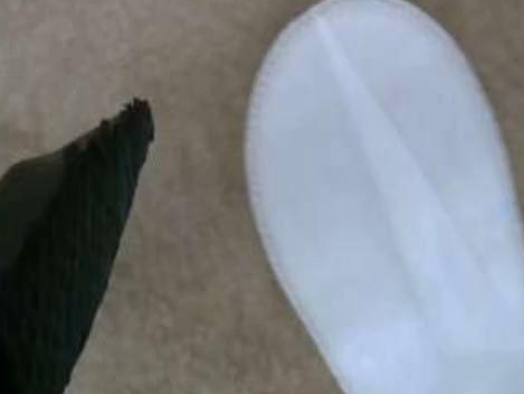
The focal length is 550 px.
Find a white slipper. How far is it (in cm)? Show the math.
Pixel: (377, 167)
Edges: (281, 283), (521, 218)
Apparent size = sqrt((521 - 281)^2 + (283 - 218)^2) = 249 px
True size ≈ 11.7 cm
Depth = focal length * true size / apparent size = 550 * 11.7 / 249 = 25.8 cm
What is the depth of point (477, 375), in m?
0.264
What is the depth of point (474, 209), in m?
0.255
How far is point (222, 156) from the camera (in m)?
0.259
